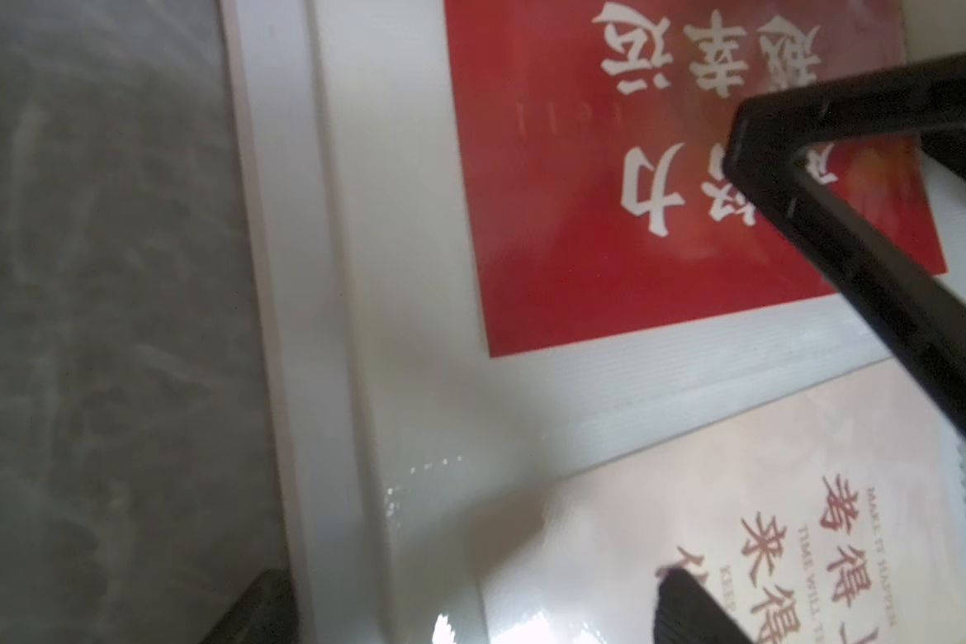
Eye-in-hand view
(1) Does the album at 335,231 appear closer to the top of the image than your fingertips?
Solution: Yes
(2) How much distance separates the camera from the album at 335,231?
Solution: 10.4 cm
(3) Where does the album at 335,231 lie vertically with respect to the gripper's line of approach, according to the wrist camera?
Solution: Up by 5.0 cm
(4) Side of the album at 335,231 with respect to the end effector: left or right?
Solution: Left
